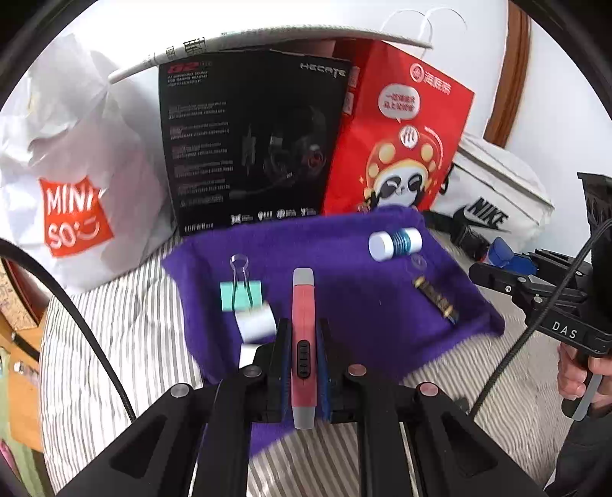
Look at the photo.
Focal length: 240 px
At what distance from the camera does the white charger plug seen at (x=256, y=324) appear?
0.194 metres.
Distance of the striped bedding seen at (x=126, y=344) from the lens?
0.182 metres.
I'd like the distance from the camera to the purple towel seen at (x=344, y=306).
0.248 metres.
